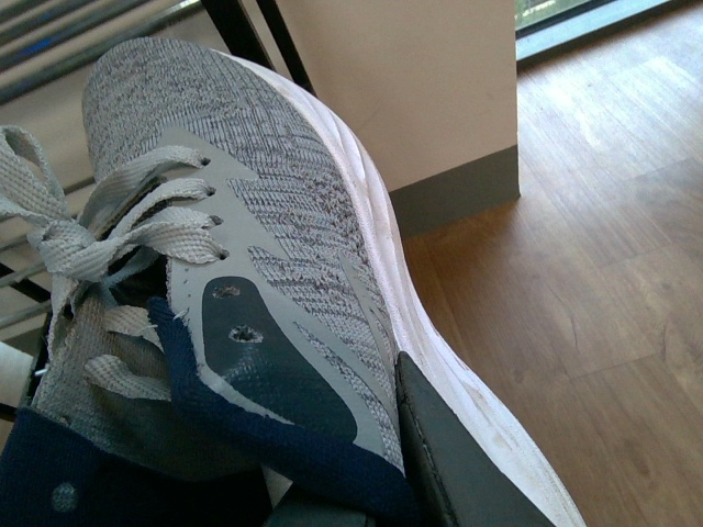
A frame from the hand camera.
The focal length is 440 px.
- What depth does the camera see the point at (237, 250) at (cm)? Just the number.
= 8.5
- Is it the case that the point at (305, 406) lies farther from the camera than the point at (401, 83)? (yes/no)
= No
- What distance is the point at (175, 389) from the camera at (cm)? Just the number.
= 6.0
